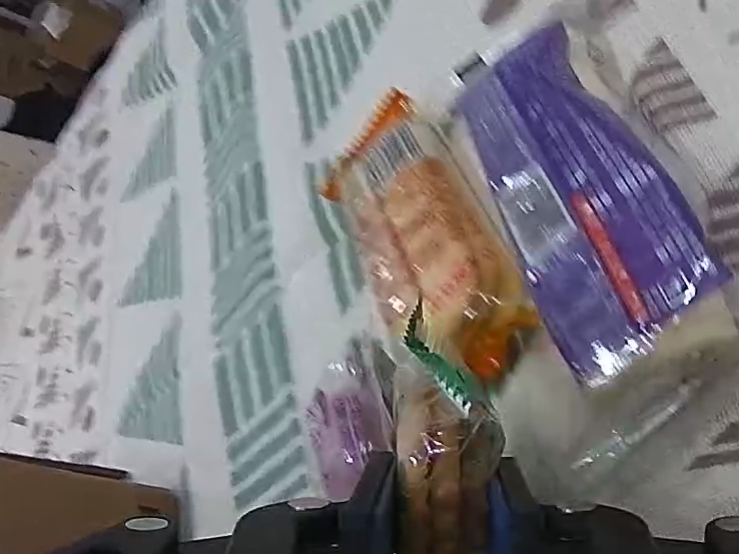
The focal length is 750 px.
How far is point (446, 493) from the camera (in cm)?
12.6
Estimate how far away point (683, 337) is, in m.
0.149
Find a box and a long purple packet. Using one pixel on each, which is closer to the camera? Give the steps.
Box: pixel (10, 510), depth ~ 24.4 cm
Long purple packet: pixel (611, 243), depth ~ 16.3 cm
Depths: 16.3 < 24.4
Closer to the camera: long purple packet
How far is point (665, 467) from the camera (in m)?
0.168
